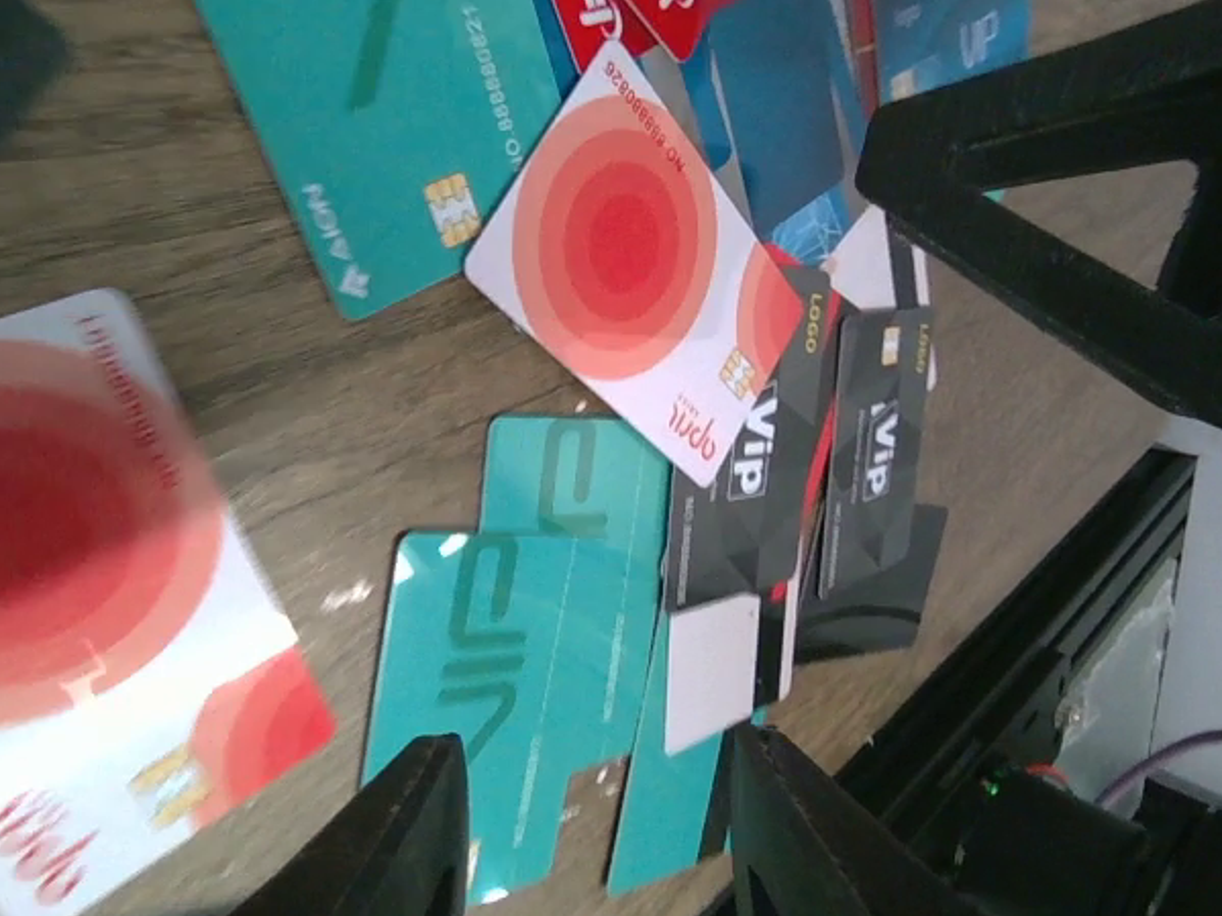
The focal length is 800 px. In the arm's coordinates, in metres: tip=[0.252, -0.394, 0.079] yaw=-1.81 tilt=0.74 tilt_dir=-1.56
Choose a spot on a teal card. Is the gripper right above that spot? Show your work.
Teal card: pixel (398, 109)
Going straight down, the gripper lands at: (352, 609)
Offset right in the image ≈ 0.013 m
Offset up in the image ≈ 0.083 m
Image right, in the arm's axes = (cos(yaw), sin(yaw)) = (cos(-1.81), sin(-1.81)) = (-0.237, -0.972)
Image up, in the arm's axes = (-sin(yaw), cos(yaw)) = (0.972, -0.237)
Move = offset right · image right + offset up · image up = 0.013 · (-0.237, -0.972) + 0.083 · (0.972, -0.237) = (0.078, -0.032) m
Target = tip + move = (0.252, -0.394) + (0.078, -0.032) = (0.330, -0.426) m
Distance to move = √(0.078² + (-0.032)²) = 0.084 m
Lined up (within 0.02 m)? 0.084 ≥ 0.02, so no
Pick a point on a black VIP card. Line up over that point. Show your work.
Black VIP card: pixel (884, 343)
Going straight down, the gripper lands at: (352, 609)
Offset right in the image ≈ 0.170 m
Offset up in the image ≈ 0.036 m
Image right, in the arm's axes = (cos(yaw), sin(yaw)) = (cos(-1.81), sin(-1.81)) = (-0.237, -0.972)
Image up, in the arm's axes = (-sin(yaw), cos(yaw)) = (0.972, -0.237)
Move = offset right · image right + offset up · image up = 0.170 · (-0.237, -0.972) + 0.036 · (0.972, -0.237) = (-0.005, -0.174) m
Target = tip + move = (0.252, -0.394) + (-0.005, -0.174) = (0.247, -0.568) m
Distance to move = √((-0.005)² + (-0.174)²) = 0.174 m
Lined up to begin with (within 0.02 m)? 0.174 ≥ 0.02, so no
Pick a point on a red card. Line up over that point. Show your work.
Red card: pixel (680, 33)
Going straight down, the gripper lands at: (352, 609)
Offset right in the image ≈ 0.074 m
Offset up in the image ≈ 0.103 m
Image right, in the arm's axes = (cos(yaw), sin(yaw)) = (cos(-1.81), sin(-1.81)) = (-0.237, -0.972)
Image up, in the arm's axes = (-sin(yaw), cos(yaw)) = (0.972, -0.237)
Move = offset right · image right + offset up · image up = 0.074 · (-0.237, -0.972) + 0.103 · (0.972, -0.237) = (0.083, -0.096) m
Target = tip + move = (0.252, -0.394) + (0.083, -0.096) = (0.335, -0.490) m
Distance to move = √(0.083² + (-0.096)²) = 0.127 m
Lined up to begin with (within 0.02 m)? 0.127 ≥ 0.02, so no
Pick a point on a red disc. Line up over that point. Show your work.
Red disc: pixel (617, 237)
Going straight down, the gripper lands at: (352, 609)
Offset right in the image ≈ 0.059 m
Offset up in the image ≈ 0.065 m
Image right, in the arm's axes = (cos(yaw), sin(yaw)) = (cos(-1.81), sin(-1.81)) = (-0.237, -0.972)
Image up, in the arm's axes = (-sin(yaw), cos(yaw)) = (0.972, -0.237)
Move = offset right · image right + offset up · image up = 0.059 · (-0.237, -0.972) + 0.065 · (0.972, -0.237) = (0.049, -0.073) m
Target = tip + move = (0.252, -0.394) + (0.049, -0.073) = (0.301, -0.467) m
Distance to move = √(0.049² + (-0.073)²) = 0.088 m
Lined up to begin with (within 0.02 m)? 0.088 ≥ 0.02, so no
